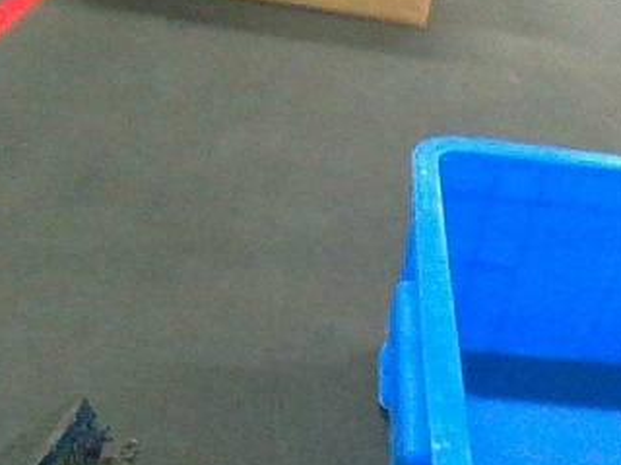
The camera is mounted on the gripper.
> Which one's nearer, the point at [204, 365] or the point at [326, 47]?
point at [204, 365]
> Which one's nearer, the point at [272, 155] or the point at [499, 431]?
point at [499, 431]
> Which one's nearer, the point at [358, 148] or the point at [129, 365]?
point at [129, 365]
